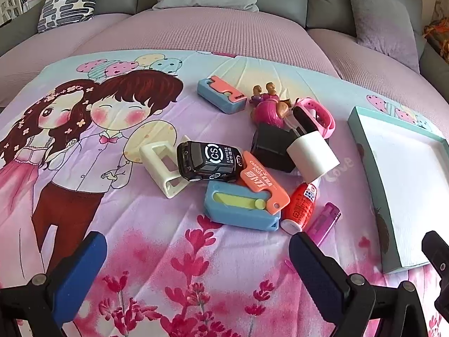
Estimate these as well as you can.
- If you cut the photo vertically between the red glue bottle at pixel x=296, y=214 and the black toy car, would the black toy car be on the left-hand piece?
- yes
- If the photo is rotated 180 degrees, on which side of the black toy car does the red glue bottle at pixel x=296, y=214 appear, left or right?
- left
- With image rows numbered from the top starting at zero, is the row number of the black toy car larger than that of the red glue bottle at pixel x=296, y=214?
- no
